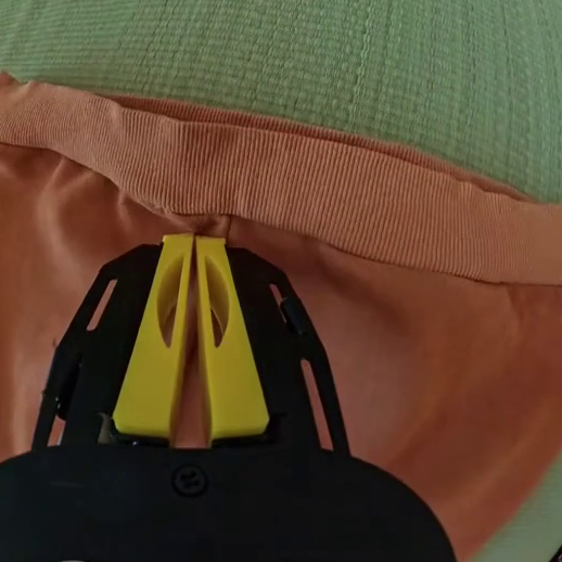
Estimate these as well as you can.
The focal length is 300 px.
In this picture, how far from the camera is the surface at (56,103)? I'd estimate 0.137 meters.
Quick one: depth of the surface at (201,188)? The surface at (201,188) sits about 0.143 meters away.
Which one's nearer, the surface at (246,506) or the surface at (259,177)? Should be the surface at (246,506).
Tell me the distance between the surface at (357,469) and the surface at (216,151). Somewhere around 0.142 meters.
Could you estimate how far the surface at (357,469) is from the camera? Roughly 0.056 meters from the viewpoint.
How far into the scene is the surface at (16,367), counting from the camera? Close to 0.157 meters.
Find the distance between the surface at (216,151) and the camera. Roughly 0.141 meters.
